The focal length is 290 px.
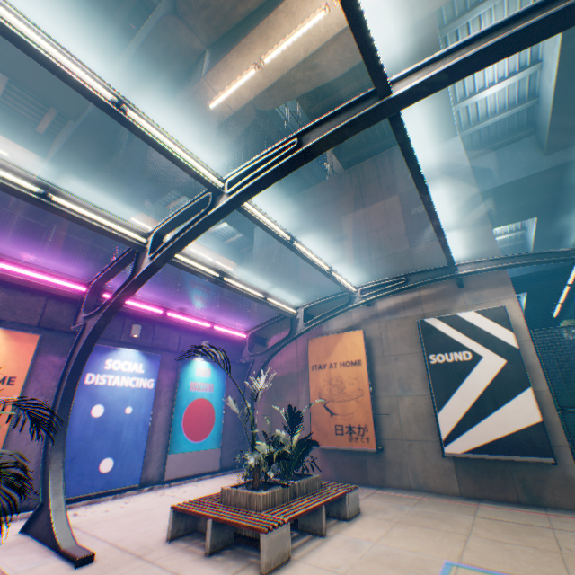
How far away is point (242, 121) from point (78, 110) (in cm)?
666

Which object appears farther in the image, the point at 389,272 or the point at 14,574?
the point at 389,272

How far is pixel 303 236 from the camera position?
16.6 meters

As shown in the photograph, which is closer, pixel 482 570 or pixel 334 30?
pixel 482 570

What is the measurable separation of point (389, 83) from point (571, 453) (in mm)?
25534

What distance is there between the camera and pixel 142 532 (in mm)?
6391

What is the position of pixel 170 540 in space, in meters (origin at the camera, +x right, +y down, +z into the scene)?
(-2.42, 5.21, 5.93)

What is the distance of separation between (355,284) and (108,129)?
12378 mm

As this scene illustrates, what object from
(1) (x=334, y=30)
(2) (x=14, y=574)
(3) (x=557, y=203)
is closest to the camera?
(2) (x=14, y=574)

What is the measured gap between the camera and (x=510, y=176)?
14.6 m

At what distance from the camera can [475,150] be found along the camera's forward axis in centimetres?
1551

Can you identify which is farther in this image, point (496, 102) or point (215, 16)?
point (496, 102)

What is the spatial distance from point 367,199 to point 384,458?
11.7 meters

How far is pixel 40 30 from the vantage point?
9.98 meters

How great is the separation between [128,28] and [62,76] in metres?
9.89

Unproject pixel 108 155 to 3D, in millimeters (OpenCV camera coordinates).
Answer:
(-8022, -5891, 12867)

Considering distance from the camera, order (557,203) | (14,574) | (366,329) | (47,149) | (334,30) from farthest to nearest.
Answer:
1. (557,203)
2. (47,149)
3. (366,329)
4. (334,30)
5. (14,574)

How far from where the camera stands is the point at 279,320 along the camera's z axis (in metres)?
13.7

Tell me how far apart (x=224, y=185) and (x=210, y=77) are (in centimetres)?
564

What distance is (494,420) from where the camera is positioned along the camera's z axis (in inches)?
334

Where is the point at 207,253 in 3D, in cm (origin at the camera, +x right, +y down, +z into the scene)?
(-620, -263, 2241)

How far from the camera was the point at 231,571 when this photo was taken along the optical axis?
4754mm

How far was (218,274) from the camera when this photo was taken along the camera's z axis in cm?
952
